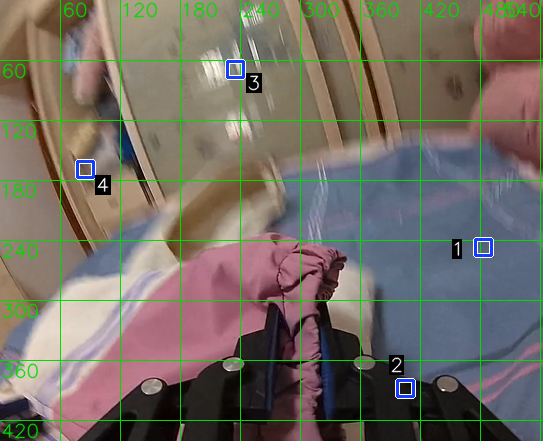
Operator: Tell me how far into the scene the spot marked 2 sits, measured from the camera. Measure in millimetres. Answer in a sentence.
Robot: From the viewpoint of this photo, the spot marked 2 is 56 mm away.
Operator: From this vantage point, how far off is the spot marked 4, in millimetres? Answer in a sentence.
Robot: Looking through the camera, the spot marked 4 is about 1289 mm away.
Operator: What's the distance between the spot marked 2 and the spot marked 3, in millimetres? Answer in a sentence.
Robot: The distance from the spot marked 2 to the spot marked 3 is 1078 mm.
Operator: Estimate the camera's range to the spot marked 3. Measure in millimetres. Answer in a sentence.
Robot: The distance between the lens and the spot marked 3 is 918 mm.
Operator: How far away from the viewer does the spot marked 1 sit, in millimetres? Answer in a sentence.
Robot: From the lens, the spot marked 1 is about 279 mm away.
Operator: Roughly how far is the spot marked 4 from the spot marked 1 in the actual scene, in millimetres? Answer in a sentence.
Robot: The distance of the spot marked 4 from the spot marked 1 is about 1730 mm.
